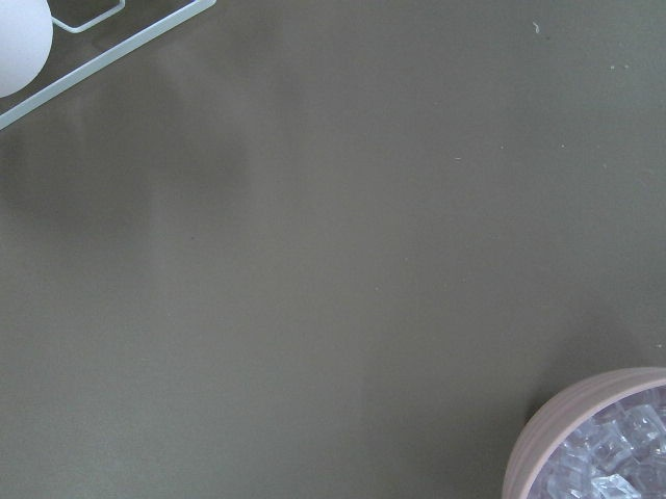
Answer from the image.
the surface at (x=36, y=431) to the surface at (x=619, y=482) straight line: 16.2 inches
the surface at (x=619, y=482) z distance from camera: 12.1 inches
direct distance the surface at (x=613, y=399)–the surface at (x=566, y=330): 3.6 inches
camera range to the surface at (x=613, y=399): 10.5 inches
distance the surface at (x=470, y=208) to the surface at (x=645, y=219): 4.9 inches
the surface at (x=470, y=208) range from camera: 13.7 inches
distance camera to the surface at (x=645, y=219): 13.6 inches
